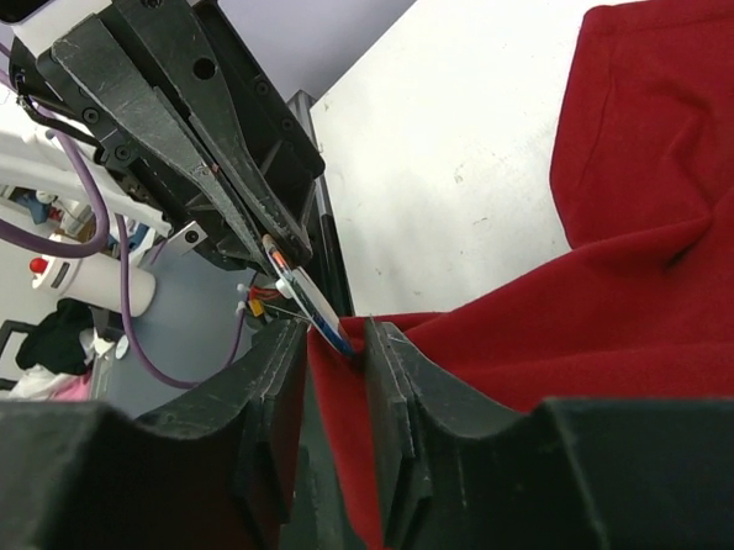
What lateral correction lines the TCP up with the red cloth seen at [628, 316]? My estimate is 153 millimetres right.
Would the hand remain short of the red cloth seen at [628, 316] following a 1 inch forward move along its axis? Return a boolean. True
